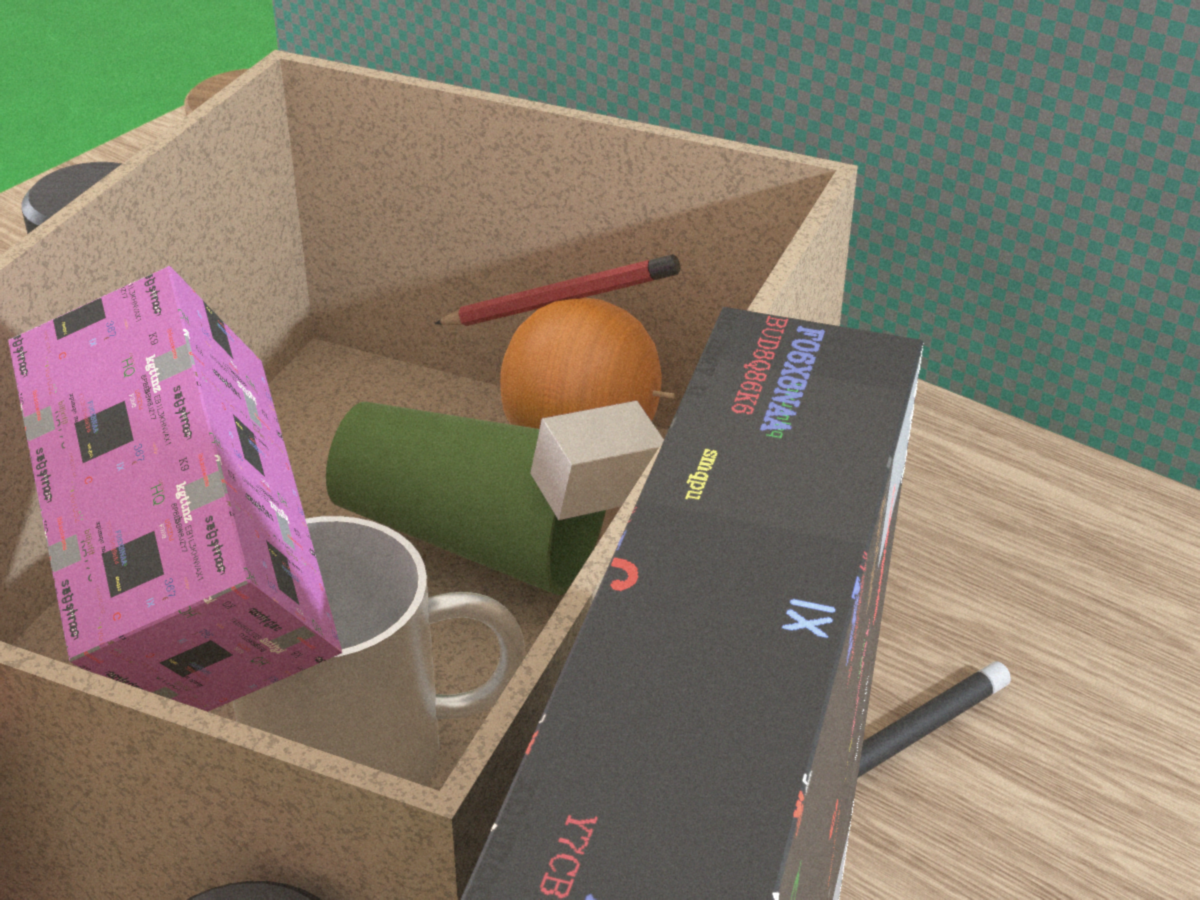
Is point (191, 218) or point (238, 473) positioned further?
point (191, 218)

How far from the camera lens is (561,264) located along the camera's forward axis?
0.84 m

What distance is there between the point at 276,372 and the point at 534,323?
19.4 cm

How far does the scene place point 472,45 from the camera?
1109 millimetres

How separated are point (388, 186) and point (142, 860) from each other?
41.1 centimetres

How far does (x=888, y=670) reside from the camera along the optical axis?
0.74 metres

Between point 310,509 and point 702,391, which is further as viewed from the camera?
point 310,509

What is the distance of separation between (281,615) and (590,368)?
240 millimetres

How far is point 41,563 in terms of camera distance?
2.460 feet

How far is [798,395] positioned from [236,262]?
0.50m

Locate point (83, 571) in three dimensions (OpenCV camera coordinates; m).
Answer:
(-0.169, 0.040, 0.551)

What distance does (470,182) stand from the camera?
2.719 ft

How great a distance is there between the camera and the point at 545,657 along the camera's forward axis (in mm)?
506

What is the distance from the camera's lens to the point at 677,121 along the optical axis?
3.394 ft

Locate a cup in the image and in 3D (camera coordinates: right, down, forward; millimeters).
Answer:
(458, 490), at (-61, 18, 728)

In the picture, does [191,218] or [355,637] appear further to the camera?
[191,218]

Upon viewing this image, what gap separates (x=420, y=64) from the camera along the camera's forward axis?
114.8 centimetres

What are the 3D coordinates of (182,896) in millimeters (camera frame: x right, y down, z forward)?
(-134, 144, 541)

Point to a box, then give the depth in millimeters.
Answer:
(169, 498), 554 millimeters
